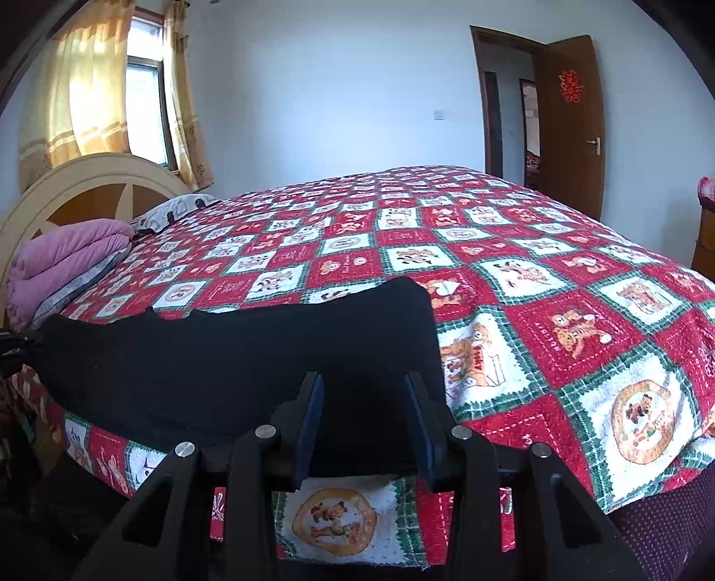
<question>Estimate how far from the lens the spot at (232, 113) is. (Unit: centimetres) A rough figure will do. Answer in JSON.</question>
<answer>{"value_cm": 182}</answer>
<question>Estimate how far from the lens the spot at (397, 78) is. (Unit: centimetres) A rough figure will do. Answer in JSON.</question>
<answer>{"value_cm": 173}</answer>
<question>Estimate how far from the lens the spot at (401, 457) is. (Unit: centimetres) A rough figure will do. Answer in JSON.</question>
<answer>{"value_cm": 13}</answer>
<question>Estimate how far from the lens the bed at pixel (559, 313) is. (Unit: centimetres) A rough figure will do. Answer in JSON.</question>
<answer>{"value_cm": 18}</answer>
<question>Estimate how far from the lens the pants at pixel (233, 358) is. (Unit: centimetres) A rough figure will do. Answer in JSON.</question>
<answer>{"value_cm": 21}</answer>
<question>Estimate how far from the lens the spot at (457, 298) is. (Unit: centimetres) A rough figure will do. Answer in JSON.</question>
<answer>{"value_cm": 24}</answer>
